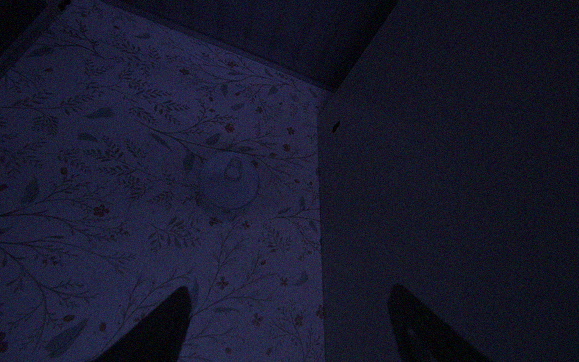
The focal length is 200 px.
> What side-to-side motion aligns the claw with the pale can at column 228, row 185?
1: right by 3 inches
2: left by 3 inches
2
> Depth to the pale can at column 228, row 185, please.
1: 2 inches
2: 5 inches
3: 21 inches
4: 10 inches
4
